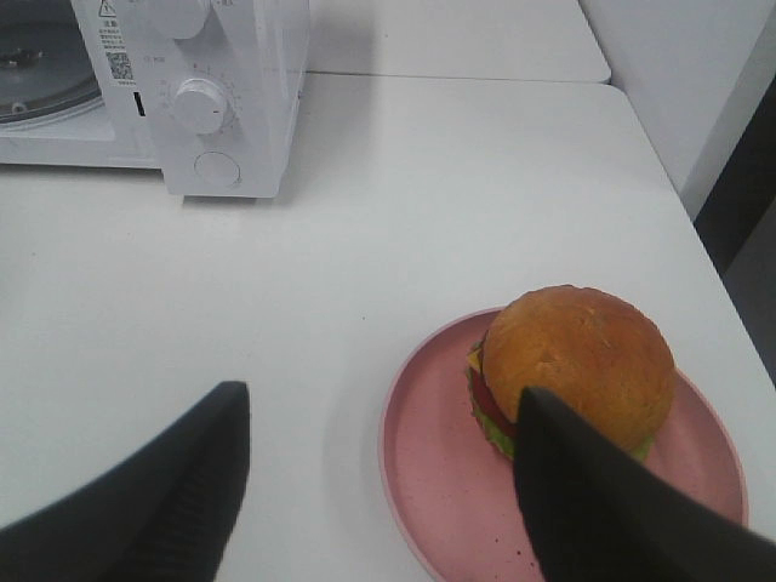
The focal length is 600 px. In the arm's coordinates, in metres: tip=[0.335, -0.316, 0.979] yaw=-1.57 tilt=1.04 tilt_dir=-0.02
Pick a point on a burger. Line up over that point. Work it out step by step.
Burger: at (571, 364)
Where the gripper would land: below the picture
Error right in the picture: about 0.097 m
Error up in the picture: about 0.096 m
Picture right, in the arm's axes = (cos(yaw), sin(yaw)) = (cos(-1.57), sin(-1.57)) = (0.001, -1.000)
Picture up, in the arm's axes = (-sin(yaw), cos(yaw)) = (1.000, 0.001)
Move = error right * picture right + error up * picture up = 0.097 * (0.001, -1.000) + 0.096 * (1.000, 0.001) = (0.096, -0.097) m
Goal = tip + move = (0.335, -0.316) + (0.096, -0.097) = (0.431, -0.413) m
Distance to move = sqrt(0.096^2 + (-0.097)^2) = 0.136 m
Already lined up (within 0.02 m)? 0.136 >= 0.02, so no
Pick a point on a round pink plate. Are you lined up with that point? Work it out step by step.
Round pink plate: at (449, 448)
Where the gripper would land: below the picture
Error right in the picture: about 0.050 m
Error up in the picture: about 0.089 m
Picture right, in the arm's axes = (cos(yaw), sin(yaw)) = (cos(-1.57), sin(-1.57)) = (0.001, -1.000)
Picture up, in the arm's axes = (-sin(yaw), cos(yaw)) = (1.000, 0.001)
Move = error right * picture right + error up * picture up = 0.050 * (0.001, -1.000) + 0.089 * (1.000, 0.001) = (0.089, -0.050) m
Goal = tip + move = (0.335, -0.316) + (0.089, -0.050) = (0.424, -0.366) m
Distance to move = sqrt(0.089^2 + (-0.050)^2) = 0.102 m
Lined up (within 0.02 m)? 0.102 >= 0.02, so no
